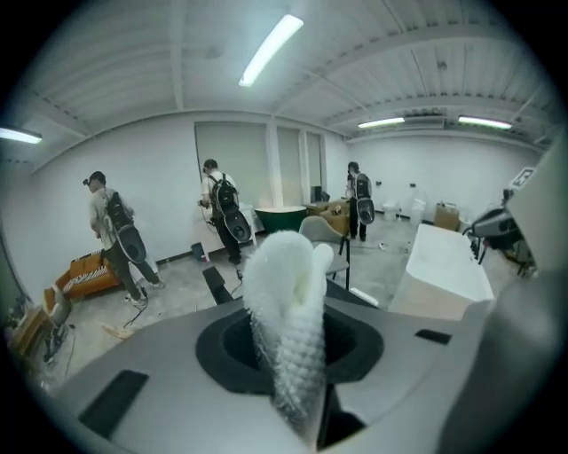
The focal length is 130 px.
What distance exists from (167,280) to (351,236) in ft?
11.277

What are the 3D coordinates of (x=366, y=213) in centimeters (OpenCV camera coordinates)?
(143.4, -27.2, 216.9)

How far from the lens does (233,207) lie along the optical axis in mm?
1754

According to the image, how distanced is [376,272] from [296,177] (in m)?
2.982

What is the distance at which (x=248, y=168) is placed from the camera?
282.3 centimetres

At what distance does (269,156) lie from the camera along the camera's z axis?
2.954 metres

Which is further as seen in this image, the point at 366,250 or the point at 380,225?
the point at 380,225

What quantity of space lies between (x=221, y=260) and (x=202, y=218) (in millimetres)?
775

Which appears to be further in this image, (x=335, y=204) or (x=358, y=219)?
(x=335, y=204)

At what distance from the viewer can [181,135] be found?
72.00 inches

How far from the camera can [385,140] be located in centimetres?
317.0

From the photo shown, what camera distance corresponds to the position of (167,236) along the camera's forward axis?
207.5cm

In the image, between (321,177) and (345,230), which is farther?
(321,177)

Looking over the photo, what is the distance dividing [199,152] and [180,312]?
2.711 metres

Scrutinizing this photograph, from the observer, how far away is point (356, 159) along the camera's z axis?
13.682 ft

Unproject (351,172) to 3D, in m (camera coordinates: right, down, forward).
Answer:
(1.216, -1.044, 2.238)

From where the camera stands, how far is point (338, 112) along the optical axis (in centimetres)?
261.1
